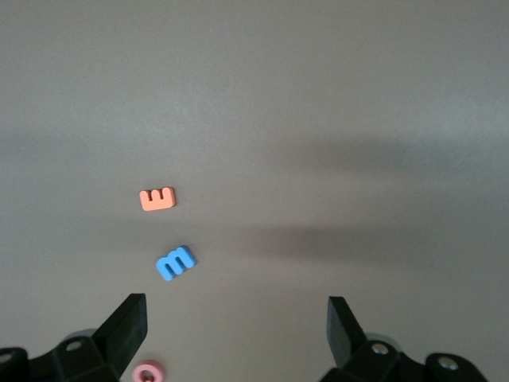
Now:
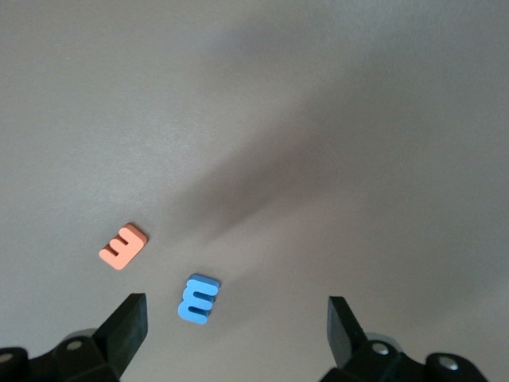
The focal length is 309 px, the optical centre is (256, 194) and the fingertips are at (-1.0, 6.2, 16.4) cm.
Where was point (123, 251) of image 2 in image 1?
[156, 201]
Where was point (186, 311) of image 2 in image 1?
[162, 265]
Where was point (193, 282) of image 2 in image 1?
[181, 250]
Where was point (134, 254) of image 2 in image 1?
[161, 207]
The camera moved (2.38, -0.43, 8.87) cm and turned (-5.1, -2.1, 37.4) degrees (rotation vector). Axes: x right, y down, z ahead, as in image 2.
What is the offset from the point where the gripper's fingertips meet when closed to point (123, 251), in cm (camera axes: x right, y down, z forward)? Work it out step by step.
Same point in image 1: (156, 201)
Lens distortion: small
Corrected for the turn = (156, 201) rotated by (5.1, 2.1, -37.4) degrees = (184, 230)
Shift in x = 184 - 123 = 61 px
Pixels from centre = 184 - 256 = -72 px
Depth = (focal length · move right - pixels from centre · move ahead) / shift = (309 · 2.38 - (-72) · 8.87) / 61 = (735.42 - (-638.64)) / 61 = 1374.06 / 61 = 22.5 cm
Right of the camera = (x - centre x) · depth / focal length = (123 - 256) · 22.5 / 309 = -9.7 cm
Down from the camera = (y - centre y) · depth / focal length = (251 - 194) · 22.5 / 309 = 4.2 cm
From the fingertips = (right, down, depth) - fingertips = (-9.7, 4.2, 22.5) - (-1.0, 6.2, 16.4) = (-8.7, -2.0, 6.1) cm
Between the fingers? no
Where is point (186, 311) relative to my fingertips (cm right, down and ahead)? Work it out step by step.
Same point in image 1: (162, 265)
Lens distortion: small
Corrected for the turn = (162, 265) rotated by (5.1, 2.1, -37.4) degrees = (227, 275)
Shift in x = 227 - 186 = 41 px
Pixels from centre = 227 - 256 = -29 px
Depth = (focal length · move right - pixels from centre · move ahead) / shift = (309 · 2.38 - (-29) · 8.87) / 41 = (735.42 - (-257.23)) / 41 = 992.65 / 41 = 24.2 cm
Right of the camera = (x - centre x) · depth / focal length = (186 - 256) · 24.2 / 309 = -5.5 cm
Down from the camera = (y - centre y) · depth / focal length = (311 - 194) · 24.2 / 309 = 9.2 cm
From the fingertips = (right, down, depth) - fingertips = (-5.5, 9.2, 24.2) - (-1.0, 6.2, 16.4) = (-4.5, 3.0, 7.8) cm
Between the fingers? no
